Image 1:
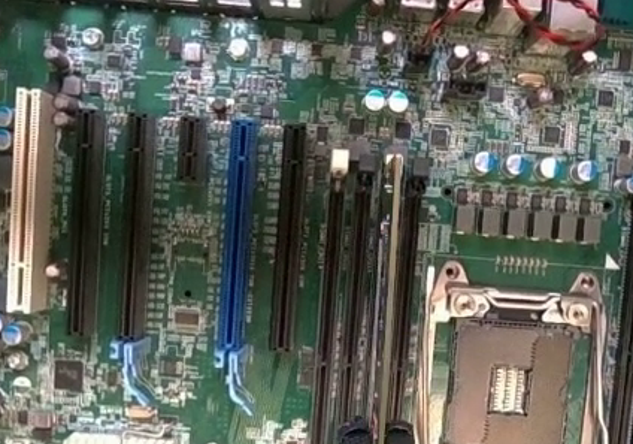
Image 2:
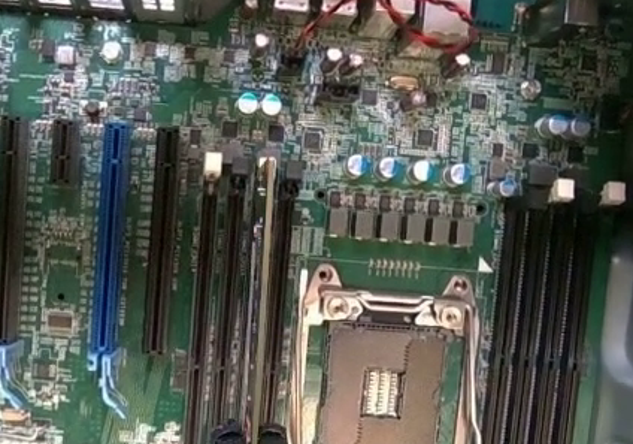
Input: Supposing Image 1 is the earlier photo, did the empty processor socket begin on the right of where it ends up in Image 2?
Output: Yes.
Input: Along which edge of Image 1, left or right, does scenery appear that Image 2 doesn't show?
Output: Left.
